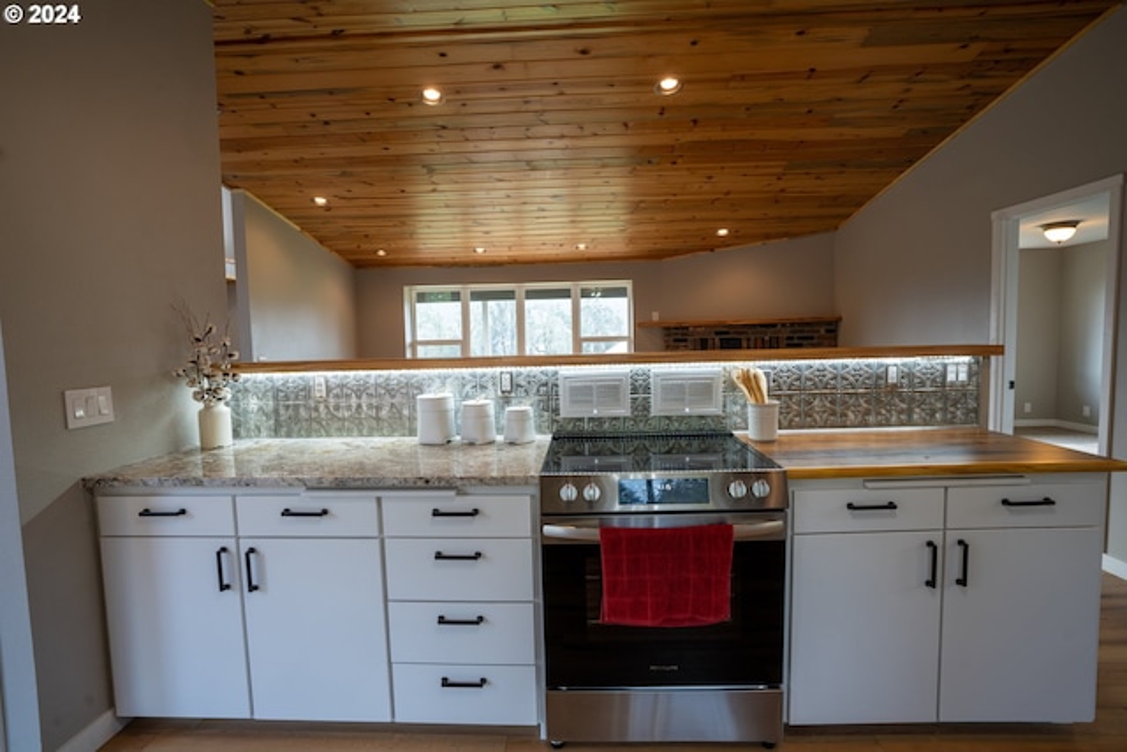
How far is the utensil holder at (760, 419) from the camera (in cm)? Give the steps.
Opposite edges: (762, 403), (762, 442)
Real span: about 15.1 cm
Apparent span = 442 - 403 = 39 px
Focal length: about 500 px
Distance from the camera = focal length * real span / apparent span = 500 * 15.1 / 39 = 193.6 cm
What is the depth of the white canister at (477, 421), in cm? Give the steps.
Opposite edges: (477, 398), (477, 445)
Real span: about 18.4 cm
Apparent span = 445 - 398 = 47 px
Distance from the camera = focal length * real span / apparent span = 500 * 18.4 / 47 = 195.7 cm
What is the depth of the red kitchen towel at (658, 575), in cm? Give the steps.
Opposite edges: (601, 573), (731, 573)
Real span: about 38.2 cm
Apparent span = 731 - 601 = 130 px
Distance from the camera = focal length * real span / apparent span = 500 * 38.2 / 130 = 146.9 cm
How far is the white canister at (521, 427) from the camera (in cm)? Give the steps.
Opposite edges: (519, 405), (519, 445)
Real span: about 15.7 cm
Apparent span = 445 - 405 = 40 px
Distance from the camera = focal length * real span / apparent span = 500 * 15.7 / 40 = 196.2 cm
